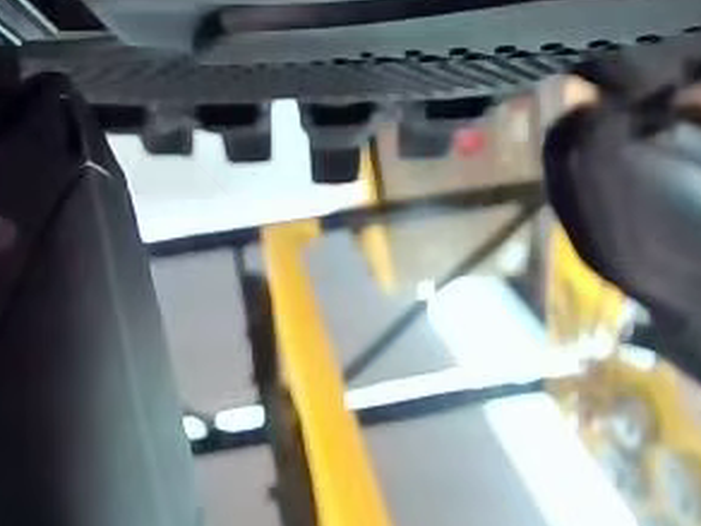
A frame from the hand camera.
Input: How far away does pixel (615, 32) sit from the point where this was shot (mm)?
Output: Looks like 84 mm.
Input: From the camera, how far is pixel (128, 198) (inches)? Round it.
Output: 3 in or so.
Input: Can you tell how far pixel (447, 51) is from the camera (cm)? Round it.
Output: I'd estimate 9 cm.
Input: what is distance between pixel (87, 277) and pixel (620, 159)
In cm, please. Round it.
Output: Around 43 cm.
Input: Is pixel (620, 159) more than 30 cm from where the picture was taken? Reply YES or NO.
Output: YES
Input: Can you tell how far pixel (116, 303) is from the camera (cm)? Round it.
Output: The depth is 8 cm.
